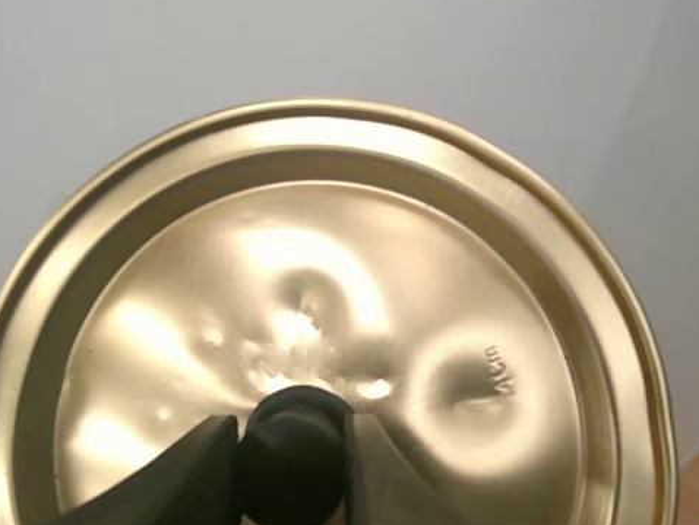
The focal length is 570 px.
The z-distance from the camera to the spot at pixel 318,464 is 11.2 centimeters.
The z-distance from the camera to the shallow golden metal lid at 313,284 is 14.4 centimeters.
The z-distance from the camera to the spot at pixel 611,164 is 46.7 centimeters.
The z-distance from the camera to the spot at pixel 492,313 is 13.9 centimeters.
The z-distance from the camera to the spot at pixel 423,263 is 14.3 centimeters.
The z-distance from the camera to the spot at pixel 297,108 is 14.4 centimeters.
